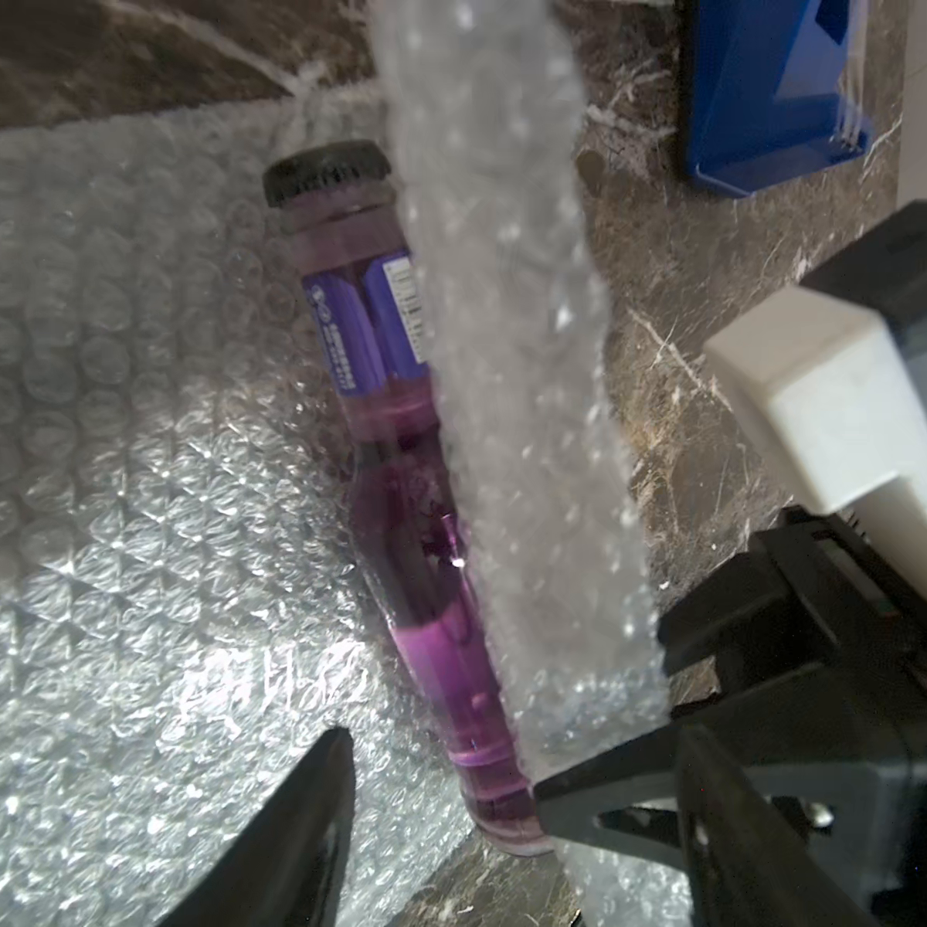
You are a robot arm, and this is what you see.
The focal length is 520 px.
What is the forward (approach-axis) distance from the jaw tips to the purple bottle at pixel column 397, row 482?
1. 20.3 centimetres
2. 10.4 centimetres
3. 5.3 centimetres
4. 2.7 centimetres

3. 5.3 centimetres

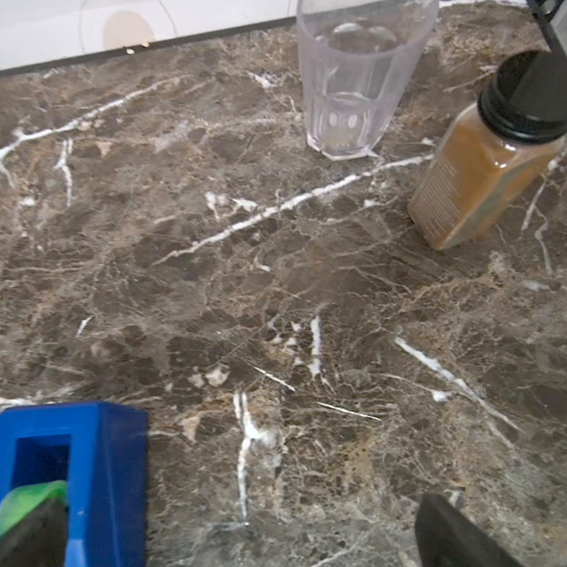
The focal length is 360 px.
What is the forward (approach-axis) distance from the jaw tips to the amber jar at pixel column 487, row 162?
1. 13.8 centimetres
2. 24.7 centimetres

1. 13.8 centimetres

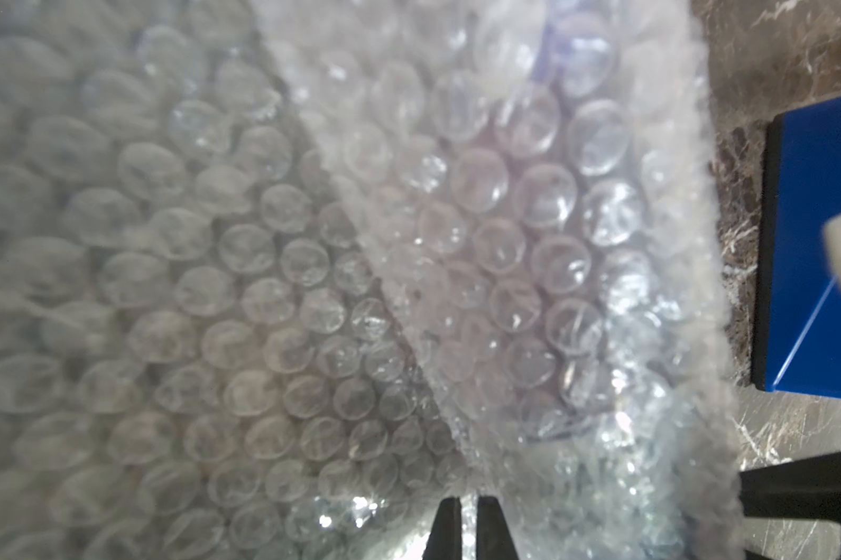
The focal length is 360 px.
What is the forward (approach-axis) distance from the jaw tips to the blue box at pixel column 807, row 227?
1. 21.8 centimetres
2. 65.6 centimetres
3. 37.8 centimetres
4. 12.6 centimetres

4. 12.6 centimetres

